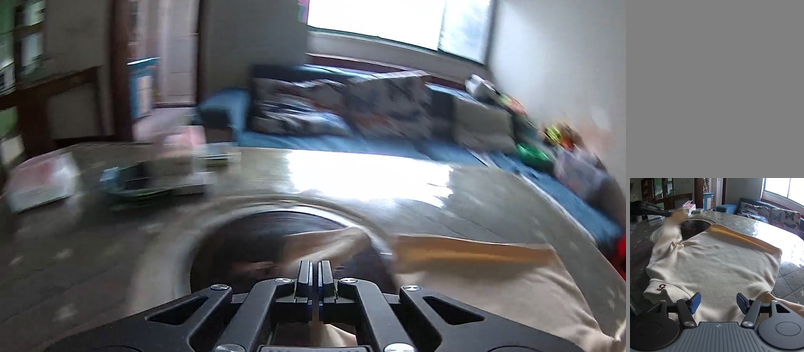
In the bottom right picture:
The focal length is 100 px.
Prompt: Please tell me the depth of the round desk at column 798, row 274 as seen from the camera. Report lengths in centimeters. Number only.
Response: 22.1

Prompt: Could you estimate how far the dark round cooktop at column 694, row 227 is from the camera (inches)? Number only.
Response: 16.5

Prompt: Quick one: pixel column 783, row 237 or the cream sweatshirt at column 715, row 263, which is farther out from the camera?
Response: pixel column 783, row 237

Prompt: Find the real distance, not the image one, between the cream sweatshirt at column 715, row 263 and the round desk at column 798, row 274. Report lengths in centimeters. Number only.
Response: 25.0

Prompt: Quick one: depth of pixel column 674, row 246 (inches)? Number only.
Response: 10.5

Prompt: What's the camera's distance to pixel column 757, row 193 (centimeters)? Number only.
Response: 152.0

